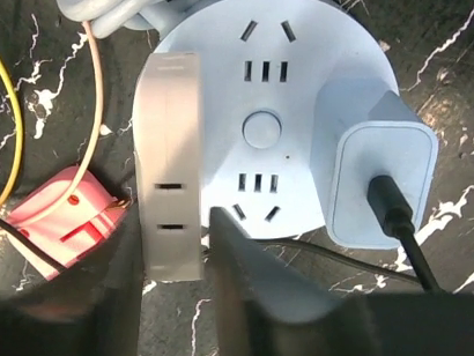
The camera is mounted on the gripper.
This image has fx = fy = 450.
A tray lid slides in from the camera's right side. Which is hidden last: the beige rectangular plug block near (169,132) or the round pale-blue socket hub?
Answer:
The beige rectangular plug block.
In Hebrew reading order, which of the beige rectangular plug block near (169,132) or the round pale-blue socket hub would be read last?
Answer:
The beige rectangular plug block.
